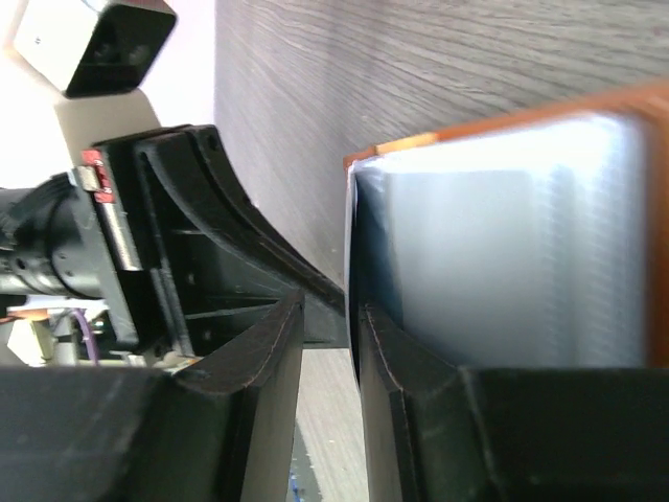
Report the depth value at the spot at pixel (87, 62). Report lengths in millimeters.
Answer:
145
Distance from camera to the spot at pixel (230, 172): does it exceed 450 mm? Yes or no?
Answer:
No.
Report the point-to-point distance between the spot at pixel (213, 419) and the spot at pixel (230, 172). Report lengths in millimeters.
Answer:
153
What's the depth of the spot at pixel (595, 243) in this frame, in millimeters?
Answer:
87
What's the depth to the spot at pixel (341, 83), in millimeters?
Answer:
209
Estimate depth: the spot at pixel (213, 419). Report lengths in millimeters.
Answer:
49
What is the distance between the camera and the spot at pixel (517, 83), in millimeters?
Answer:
108
